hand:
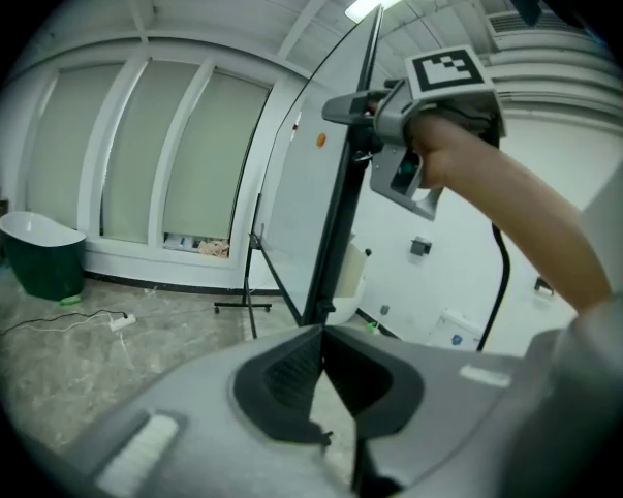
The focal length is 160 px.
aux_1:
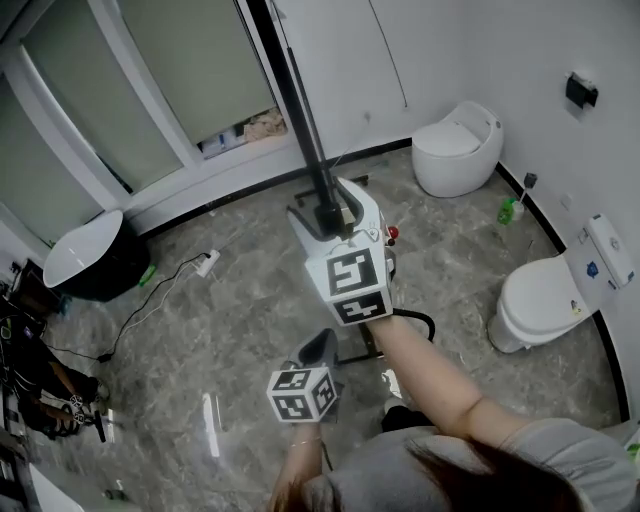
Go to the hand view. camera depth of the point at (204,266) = 135 cm
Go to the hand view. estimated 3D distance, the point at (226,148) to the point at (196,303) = 150 cm
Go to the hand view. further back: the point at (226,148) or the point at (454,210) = the point at (226,148)
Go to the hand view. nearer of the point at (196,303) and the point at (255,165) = the point at (196,303)
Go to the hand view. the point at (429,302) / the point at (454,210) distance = 81 cm
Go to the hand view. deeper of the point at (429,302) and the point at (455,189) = the point at (429,302)
